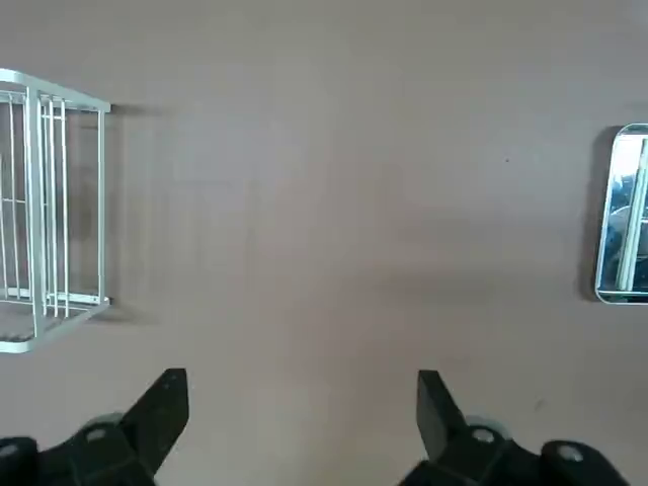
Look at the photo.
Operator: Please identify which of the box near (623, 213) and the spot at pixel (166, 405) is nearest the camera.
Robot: The spot at pixel (166, 405).
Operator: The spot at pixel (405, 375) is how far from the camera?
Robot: 633 mm.
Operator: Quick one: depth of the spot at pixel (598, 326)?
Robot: 612 mm.
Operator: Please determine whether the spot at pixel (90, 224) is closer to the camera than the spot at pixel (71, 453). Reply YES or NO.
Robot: NO.
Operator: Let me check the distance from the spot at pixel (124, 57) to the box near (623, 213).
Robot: 771 mm.
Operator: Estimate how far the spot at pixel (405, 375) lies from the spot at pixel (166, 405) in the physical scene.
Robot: 564 mm.
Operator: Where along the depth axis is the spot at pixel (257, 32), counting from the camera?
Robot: 559 mm.
